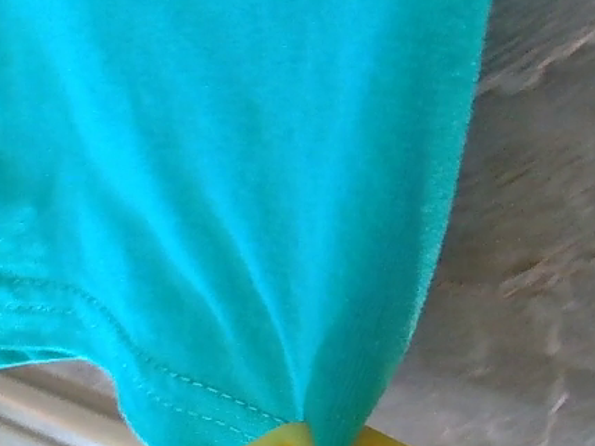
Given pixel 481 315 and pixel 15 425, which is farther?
pixel 15 425

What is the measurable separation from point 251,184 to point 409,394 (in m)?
0.053

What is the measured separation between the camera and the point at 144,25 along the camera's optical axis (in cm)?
10.1

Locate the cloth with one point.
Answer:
[187,143]

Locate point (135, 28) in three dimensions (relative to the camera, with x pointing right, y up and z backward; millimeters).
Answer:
(-29, 35, -102)

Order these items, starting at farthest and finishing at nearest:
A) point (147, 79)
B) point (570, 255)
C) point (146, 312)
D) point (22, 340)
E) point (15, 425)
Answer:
point (15, 425) > point (22, 340) > point (146, 312) > point (147, 79) > point (570, 255)

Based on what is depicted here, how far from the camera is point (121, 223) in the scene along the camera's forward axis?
0.409 ft

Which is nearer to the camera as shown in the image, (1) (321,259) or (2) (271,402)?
(1) (321,259)

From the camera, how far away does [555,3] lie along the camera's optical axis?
69mm

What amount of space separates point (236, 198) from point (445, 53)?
0.048 meters

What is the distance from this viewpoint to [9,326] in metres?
0.154

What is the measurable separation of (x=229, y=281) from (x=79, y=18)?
5.8 cm

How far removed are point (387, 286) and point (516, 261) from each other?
21 mm

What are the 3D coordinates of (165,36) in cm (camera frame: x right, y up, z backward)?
(-2.3, 3.3, -10.0)

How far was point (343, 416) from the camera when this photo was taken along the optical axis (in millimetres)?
87

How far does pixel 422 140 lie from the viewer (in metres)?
0.082

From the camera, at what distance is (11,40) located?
0.122 meters

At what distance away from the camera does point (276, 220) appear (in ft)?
0.338
